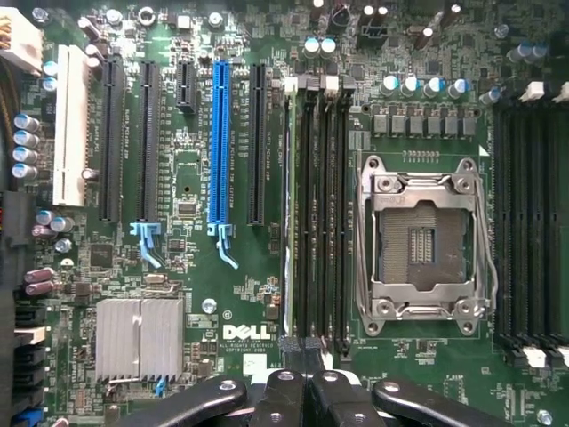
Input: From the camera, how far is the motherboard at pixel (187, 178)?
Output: Around 0.200 m.
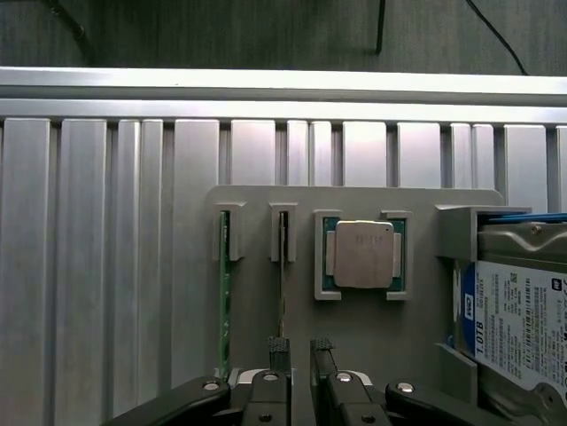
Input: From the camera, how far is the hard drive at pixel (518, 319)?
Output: Around 0.172 m.
